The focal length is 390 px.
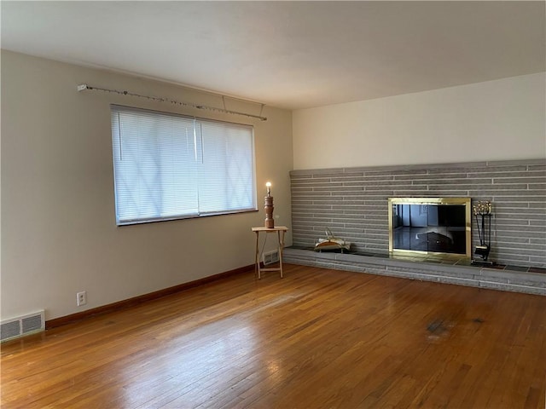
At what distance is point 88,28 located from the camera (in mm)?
2686

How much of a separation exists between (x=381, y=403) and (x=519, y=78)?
3.97 metres

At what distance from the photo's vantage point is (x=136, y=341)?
120 inches

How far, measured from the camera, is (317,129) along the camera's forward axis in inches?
232

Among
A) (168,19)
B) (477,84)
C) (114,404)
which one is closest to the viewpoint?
(114,404)

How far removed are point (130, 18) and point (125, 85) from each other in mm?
1492

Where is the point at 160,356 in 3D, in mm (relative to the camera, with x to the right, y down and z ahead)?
(-796, 1080, 2764)

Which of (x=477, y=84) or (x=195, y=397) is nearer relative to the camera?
(x=195, y=397)

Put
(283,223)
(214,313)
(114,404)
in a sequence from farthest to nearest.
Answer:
1. (283,223)
2. (214,313)
3. (114,404)

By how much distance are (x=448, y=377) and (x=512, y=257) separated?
2.70 meters

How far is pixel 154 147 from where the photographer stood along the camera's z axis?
4.18 metres

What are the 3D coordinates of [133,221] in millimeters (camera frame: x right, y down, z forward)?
(-1431, 171, 3998)

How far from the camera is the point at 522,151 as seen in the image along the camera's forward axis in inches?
172

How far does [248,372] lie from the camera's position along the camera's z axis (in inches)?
97.6

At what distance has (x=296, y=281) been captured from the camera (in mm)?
4738

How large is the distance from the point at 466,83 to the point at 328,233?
2674 millimetres

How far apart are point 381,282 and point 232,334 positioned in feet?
7.15

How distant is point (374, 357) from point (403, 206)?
2.92 meters

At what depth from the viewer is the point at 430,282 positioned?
452 centimetres

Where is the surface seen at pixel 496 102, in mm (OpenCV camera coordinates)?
(2558, -1169, 4469)

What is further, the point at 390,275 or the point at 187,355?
the point at 390,275

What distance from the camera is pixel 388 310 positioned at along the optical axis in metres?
3.59

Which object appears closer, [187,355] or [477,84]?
[187,355]
